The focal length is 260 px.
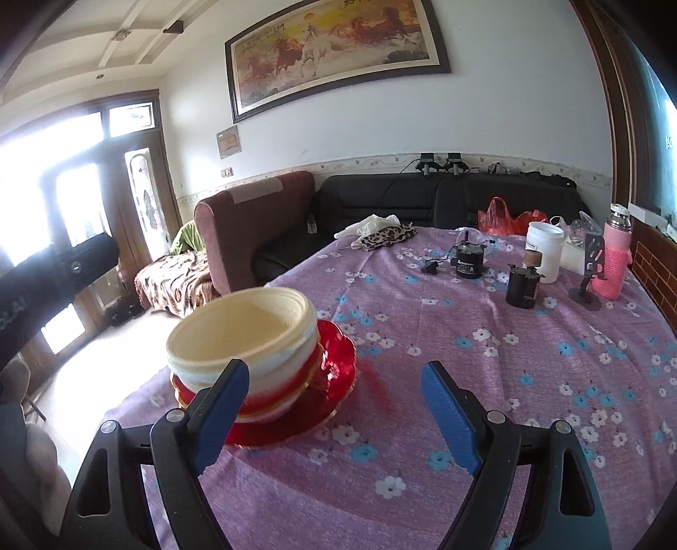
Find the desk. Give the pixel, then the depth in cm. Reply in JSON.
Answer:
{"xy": [466, 339], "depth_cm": 31.5}

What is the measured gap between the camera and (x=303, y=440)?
22.6 cm

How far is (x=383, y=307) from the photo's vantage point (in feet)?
1.335

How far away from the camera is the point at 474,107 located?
3.820 feet

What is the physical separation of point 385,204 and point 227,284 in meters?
1.062

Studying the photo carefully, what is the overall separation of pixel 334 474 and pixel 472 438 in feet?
0.587

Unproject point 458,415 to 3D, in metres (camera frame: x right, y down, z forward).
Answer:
(0.041, 0.041, 0.072)

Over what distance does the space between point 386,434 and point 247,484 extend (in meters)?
0.141

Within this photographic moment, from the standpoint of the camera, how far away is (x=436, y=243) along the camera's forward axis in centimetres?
61.8

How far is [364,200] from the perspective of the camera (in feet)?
5.184

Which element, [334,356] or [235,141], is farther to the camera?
[235,141]

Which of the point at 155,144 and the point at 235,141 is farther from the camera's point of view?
the point at 155,144

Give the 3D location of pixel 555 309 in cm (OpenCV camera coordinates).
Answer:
(36.7, 2.8, 31.4)

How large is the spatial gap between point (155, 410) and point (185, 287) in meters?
1.606

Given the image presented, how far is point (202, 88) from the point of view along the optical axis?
1.861 m

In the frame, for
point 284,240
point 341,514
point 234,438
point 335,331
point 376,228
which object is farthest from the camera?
point 284,240

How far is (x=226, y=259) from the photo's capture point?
1.343 m

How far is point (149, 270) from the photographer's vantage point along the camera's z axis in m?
2.064
